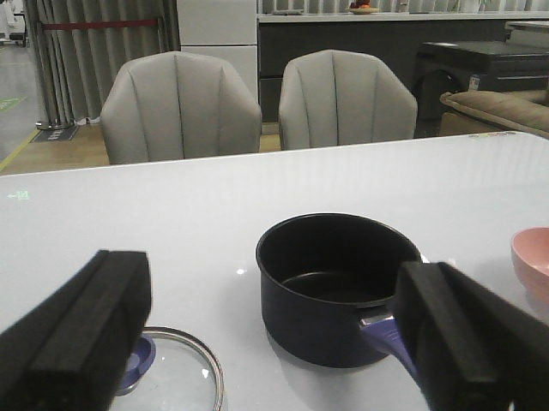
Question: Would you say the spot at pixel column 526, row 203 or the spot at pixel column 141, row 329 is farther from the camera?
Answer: That's the spot at pixel column 526, row 203.

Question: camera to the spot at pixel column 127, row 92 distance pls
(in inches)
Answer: Approximately 49.9 inches.

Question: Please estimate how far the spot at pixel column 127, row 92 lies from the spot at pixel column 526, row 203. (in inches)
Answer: 42.2 inches

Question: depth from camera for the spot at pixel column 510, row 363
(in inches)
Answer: The spot at pixel column 510, row 363 sits about 2.9 inches away.

